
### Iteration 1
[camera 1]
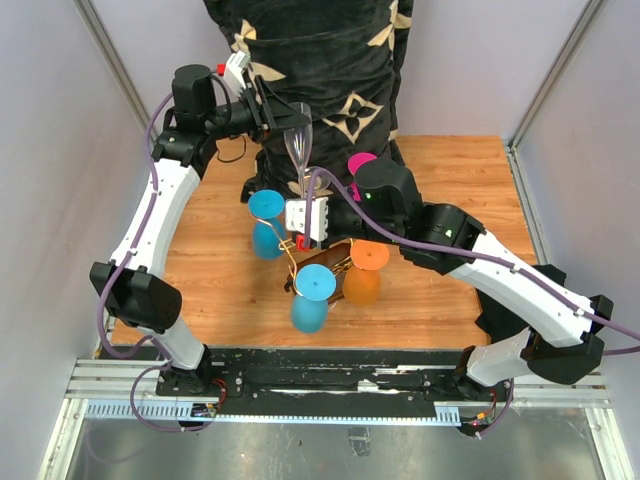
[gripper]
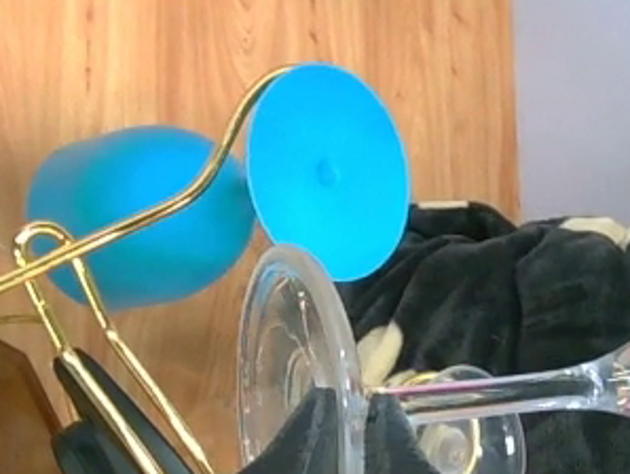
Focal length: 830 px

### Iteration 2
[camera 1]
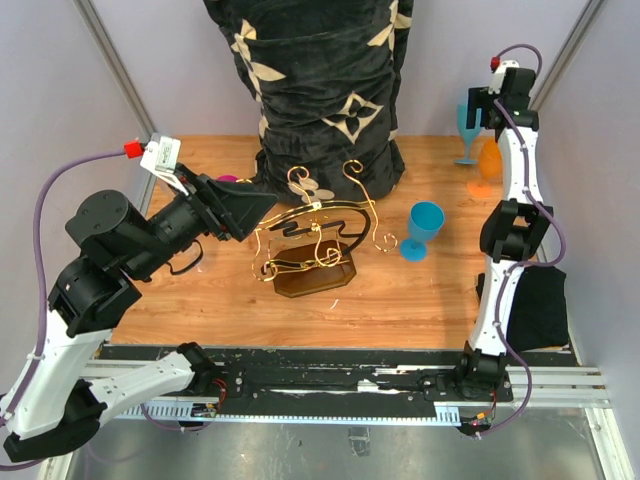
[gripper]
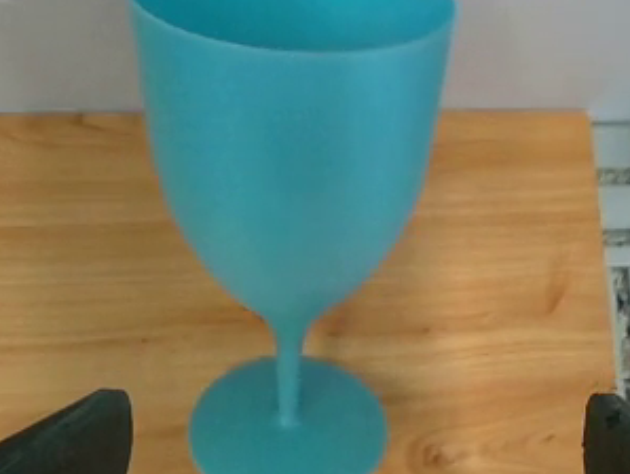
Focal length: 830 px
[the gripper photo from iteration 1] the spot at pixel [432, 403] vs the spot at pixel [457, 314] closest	The spot at pixel [432, 403]
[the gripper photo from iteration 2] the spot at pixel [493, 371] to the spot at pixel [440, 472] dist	4.8 cm
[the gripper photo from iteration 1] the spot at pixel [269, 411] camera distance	19.0 cm
